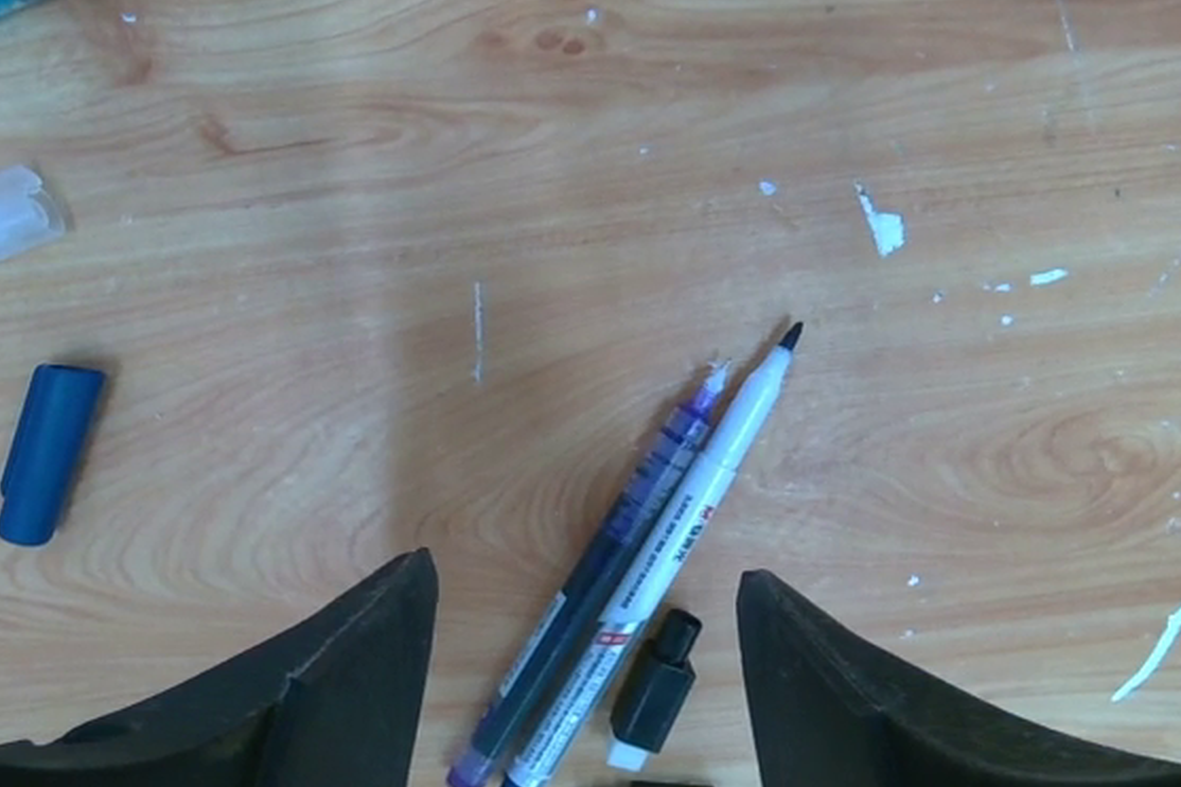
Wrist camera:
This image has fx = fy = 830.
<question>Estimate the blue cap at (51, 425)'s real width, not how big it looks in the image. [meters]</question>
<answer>About 0.014 meters</answer>
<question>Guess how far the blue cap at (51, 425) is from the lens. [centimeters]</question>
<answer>About 17.2 centimeters</answer>
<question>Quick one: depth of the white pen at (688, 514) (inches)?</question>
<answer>About 7.4 inches</answer>
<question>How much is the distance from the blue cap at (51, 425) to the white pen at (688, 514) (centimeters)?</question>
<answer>About 13.8 centimeters</answer>
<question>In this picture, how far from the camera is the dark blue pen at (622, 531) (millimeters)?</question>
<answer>About 190 millimeters</answer>
